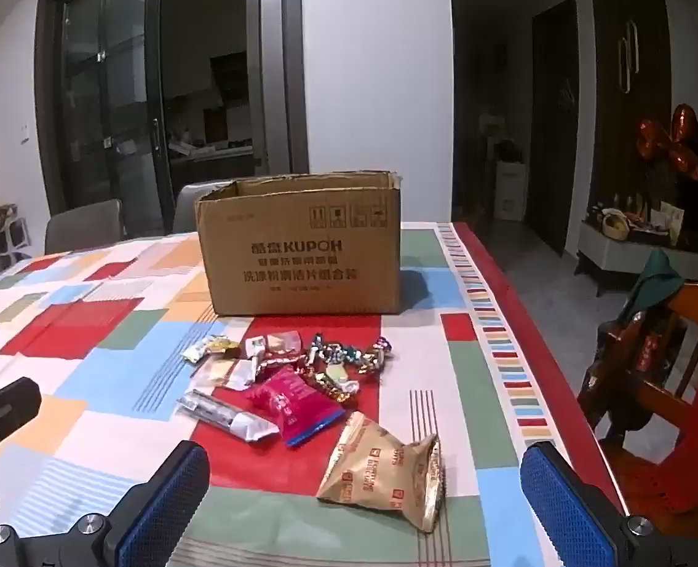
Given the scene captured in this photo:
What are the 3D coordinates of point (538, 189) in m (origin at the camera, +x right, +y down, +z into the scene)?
(1.694, -0.901, 3.073)

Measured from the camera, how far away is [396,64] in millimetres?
1327

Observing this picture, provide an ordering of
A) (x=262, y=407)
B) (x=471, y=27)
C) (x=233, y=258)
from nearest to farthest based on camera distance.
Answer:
(x=262, y=407)
(x=233, y=258)
(x=471, y=27)

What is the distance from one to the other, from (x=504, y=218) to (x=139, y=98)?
3.245 metres

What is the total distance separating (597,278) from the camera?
6.947 feet

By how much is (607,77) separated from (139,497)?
2.793 meters

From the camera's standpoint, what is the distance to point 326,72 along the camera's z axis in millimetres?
1366

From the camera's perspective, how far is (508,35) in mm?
2991

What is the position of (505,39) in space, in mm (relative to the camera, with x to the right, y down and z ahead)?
(1526, -2543, 3041)

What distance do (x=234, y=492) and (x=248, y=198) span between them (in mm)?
292

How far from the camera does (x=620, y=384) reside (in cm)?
44.9

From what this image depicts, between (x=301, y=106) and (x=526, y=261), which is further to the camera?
(x=526, y=261)

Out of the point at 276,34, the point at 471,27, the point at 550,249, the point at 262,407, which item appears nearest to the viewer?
the point at 262,407

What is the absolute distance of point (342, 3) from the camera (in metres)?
1.228

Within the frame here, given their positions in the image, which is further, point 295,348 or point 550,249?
point 550,249

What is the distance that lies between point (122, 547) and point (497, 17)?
170.85 inches

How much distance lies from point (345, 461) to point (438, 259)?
44.0cm

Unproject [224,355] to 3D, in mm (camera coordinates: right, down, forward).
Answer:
(-132, 73, 380)

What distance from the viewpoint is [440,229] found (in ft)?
2.510

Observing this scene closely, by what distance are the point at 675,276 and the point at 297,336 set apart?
0.528 metres

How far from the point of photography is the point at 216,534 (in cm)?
19.7

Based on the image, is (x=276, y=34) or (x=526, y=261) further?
(x=526, y=261)

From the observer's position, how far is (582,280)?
2.225 m
